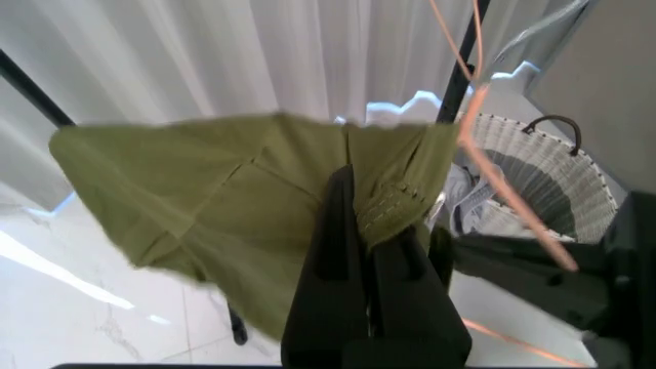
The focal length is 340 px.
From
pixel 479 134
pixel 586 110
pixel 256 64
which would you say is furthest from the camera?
pixel 586 110

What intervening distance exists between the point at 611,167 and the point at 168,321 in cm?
181.4

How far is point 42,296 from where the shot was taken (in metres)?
1.202

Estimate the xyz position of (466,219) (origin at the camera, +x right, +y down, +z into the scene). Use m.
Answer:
(0.342, 0.084, 0.816)

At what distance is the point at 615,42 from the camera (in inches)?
48.62

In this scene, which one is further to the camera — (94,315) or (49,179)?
(49,179)

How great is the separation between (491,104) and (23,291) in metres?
2.115

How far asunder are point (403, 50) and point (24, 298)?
1.720 meters

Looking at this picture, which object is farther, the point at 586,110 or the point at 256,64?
the point at 586,110

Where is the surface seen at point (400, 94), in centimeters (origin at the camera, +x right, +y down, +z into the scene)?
(34.0, -42.5, 155.2)

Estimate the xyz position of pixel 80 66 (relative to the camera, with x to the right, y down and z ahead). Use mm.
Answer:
(-759, -368, 1008)

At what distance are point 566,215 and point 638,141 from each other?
0.598 metres

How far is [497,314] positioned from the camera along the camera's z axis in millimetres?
1116

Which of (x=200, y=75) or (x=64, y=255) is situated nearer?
(x=200, y=75)

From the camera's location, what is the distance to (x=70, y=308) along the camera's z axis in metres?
1.179

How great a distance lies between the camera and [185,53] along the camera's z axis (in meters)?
1.045

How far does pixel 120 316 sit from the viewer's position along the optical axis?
1.158 meters

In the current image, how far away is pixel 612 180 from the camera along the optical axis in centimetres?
134.9

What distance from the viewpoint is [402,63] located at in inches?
54.86

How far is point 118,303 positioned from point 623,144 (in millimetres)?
2000

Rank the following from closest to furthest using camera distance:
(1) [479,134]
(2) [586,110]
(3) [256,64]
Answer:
(1) [479,134], (3) [256,64], (2) [586,110]

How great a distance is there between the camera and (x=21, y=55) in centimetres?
89.7

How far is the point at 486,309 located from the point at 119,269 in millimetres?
1338
